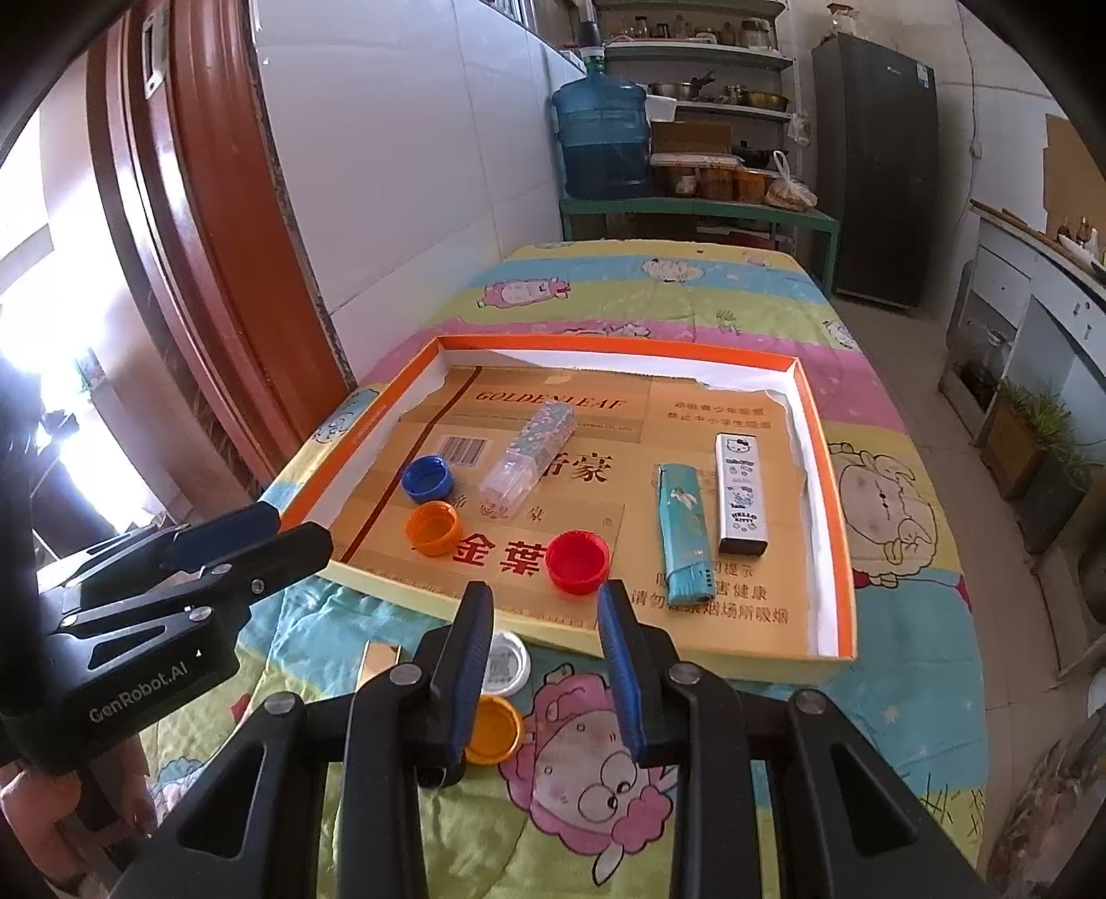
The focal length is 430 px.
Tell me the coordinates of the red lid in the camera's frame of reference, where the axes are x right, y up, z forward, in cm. (1.4, -3.7, 20.8)
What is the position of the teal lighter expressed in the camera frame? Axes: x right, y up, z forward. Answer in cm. (6.5, -3.9, 18.7)
